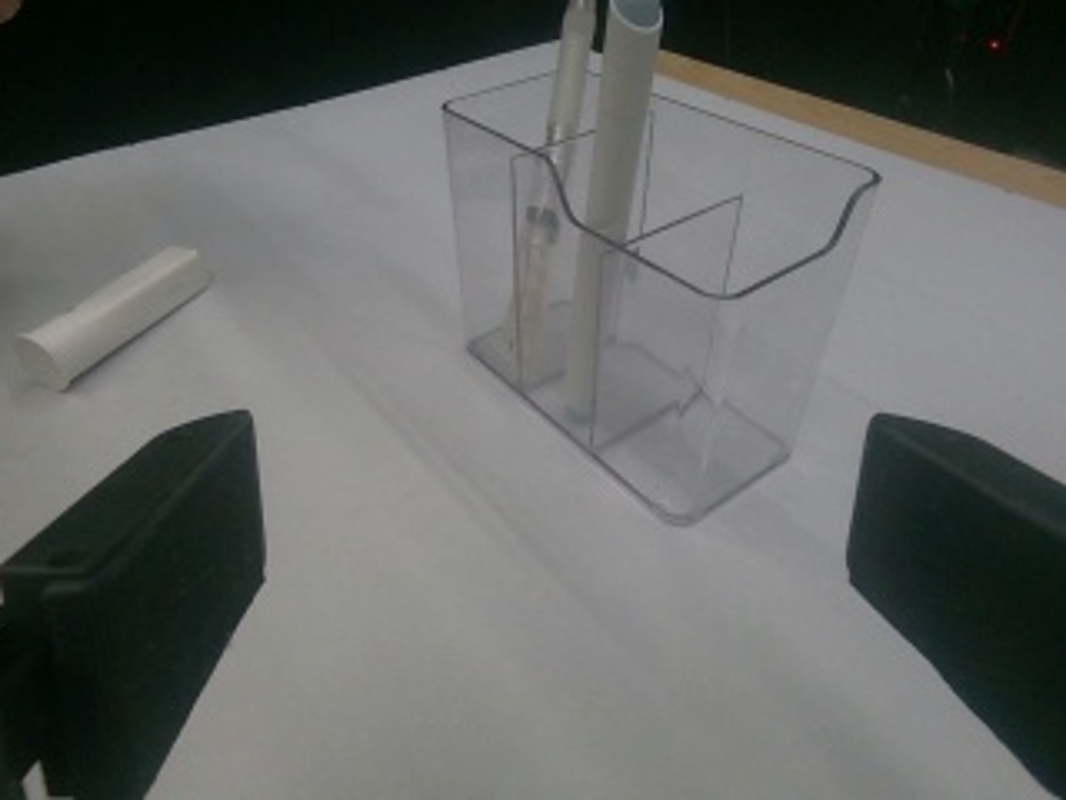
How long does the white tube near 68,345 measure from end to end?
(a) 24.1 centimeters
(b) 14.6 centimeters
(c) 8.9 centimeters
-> (c)
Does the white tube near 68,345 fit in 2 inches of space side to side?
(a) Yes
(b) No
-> (a)
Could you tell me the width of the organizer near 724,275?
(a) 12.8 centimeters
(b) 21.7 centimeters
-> (a)
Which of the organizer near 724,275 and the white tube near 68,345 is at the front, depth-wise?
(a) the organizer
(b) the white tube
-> (a)
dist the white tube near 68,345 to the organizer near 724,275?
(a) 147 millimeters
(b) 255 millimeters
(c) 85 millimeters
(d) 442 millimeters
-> (b)
